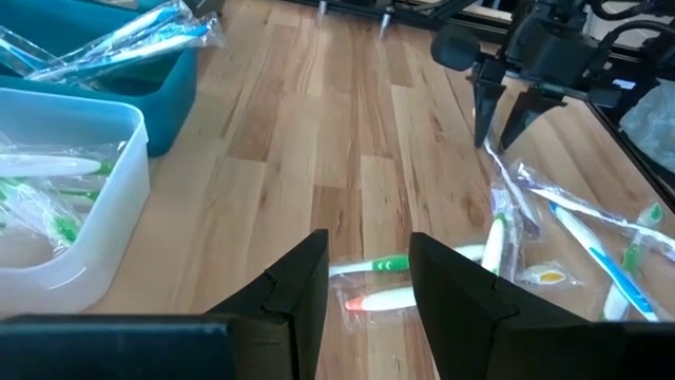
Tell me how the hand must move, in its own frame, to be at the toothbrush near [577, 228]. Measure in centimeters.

21.7 cm to the right, 8.8 cm down and 19.9 cm forward

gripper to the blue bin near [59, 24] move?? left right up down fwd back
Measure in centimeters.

27.5 cm to the left, 9.6 cm up and 25.5 cm forward

